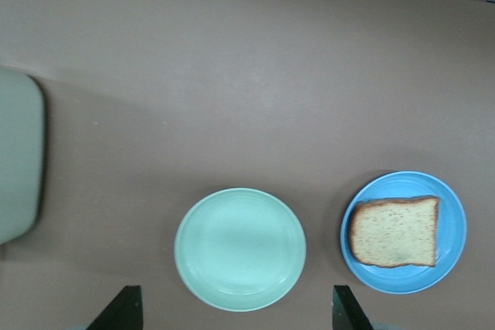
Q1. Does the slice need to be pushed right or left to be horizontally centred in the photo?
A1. left

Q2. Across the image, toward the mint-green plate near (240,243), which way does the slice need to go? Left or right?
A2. left

